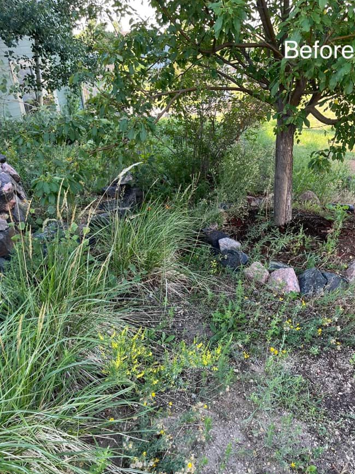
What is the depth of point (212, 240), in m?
2.978
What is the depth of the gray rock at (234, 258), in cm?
272.1
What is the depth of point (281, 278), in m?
2.529
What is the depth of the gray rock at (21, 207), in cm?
324.8
